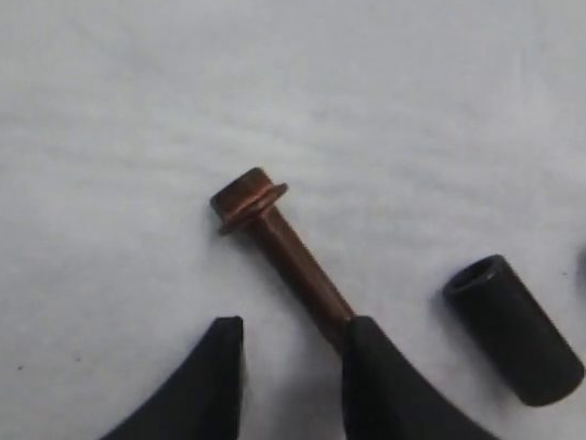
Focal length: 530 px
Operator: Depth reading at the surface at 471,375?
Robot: Somewhere near 13.5 cm.
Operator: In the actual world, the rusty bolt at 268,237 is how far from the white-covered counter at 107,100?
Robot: ~5.2 cm
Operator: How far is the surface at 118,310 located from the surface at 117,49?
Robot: 6.4 cm or so.
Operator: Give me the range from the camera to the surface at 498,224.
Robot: Roughly 14.3 cm from the viewpoint.
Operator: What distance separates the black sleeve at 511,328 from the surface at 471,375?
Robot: Somewhere around 1.8 cm.
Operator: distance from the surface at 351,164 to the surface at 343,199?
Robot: About 1.0 cm.
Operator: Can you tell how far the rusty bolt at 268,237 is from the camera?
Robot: About 12.2 cm.
